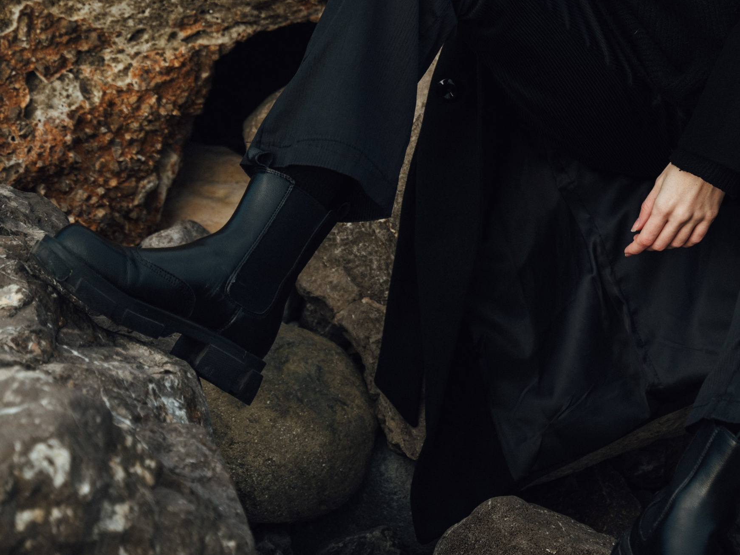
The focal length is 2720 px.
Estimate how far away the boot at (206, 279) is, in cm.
267.0
